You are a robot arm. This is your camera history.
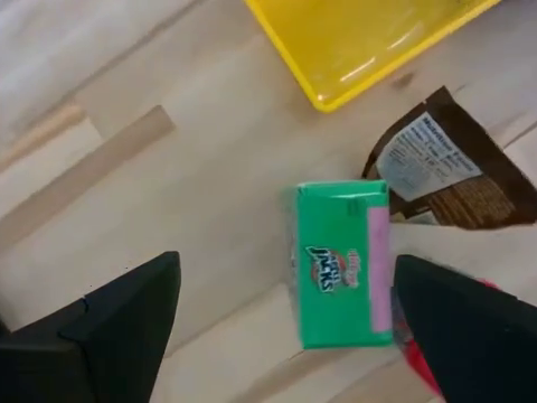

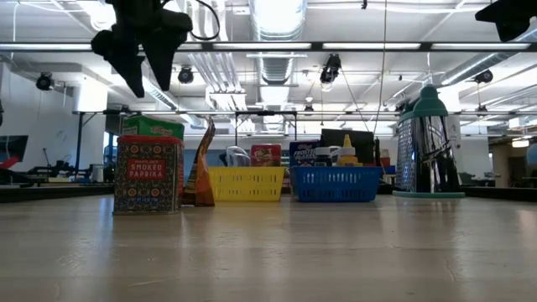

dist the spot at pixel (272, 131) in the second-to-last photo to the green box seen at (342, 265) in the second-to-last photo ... 147 millimetres
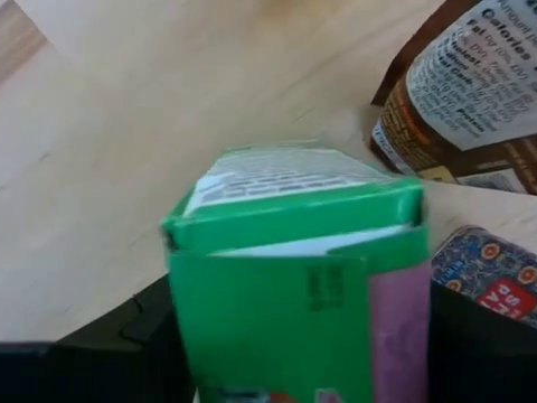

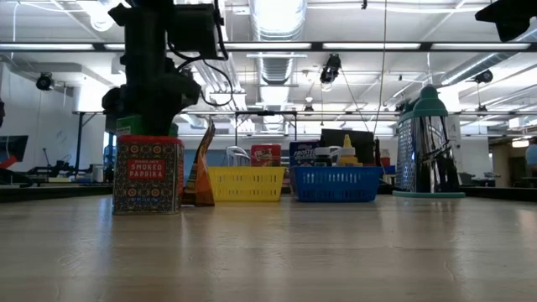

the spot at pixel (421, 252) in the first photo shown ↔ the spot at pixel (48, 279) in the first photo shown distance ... 289 millimetres
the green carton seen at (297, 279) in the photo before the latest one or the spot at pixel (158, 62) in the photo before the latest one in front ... the green carton seen at (297, 279) in the photo before the latest one
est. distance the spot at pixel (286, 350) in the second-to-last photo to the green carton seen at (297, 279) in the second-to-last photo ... 14 millimetres
